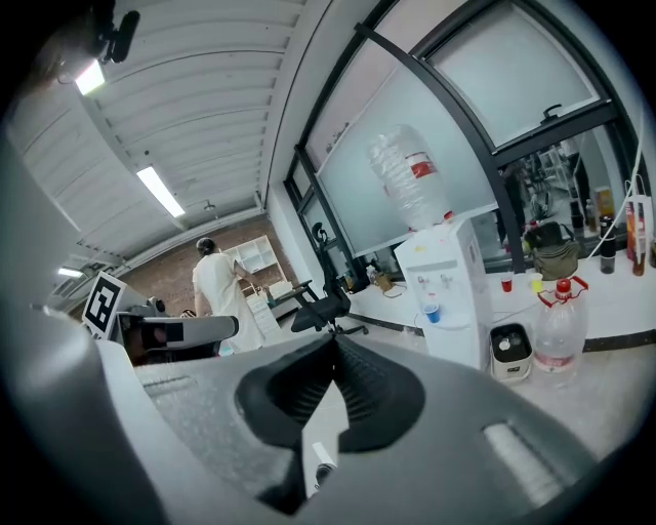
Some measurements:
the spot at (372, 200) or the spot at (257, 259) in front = the spot at (372, 200)
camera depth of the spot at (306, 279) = 3.0 m
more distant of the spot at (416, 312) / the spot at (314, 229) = the spot at (314, 229)
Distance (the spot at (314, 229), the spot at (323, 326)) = 0.8 m
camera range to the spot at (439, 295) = 0.6 m
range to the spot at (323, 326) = 1.2 m
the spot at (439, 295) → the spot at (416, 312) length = 0.6 m
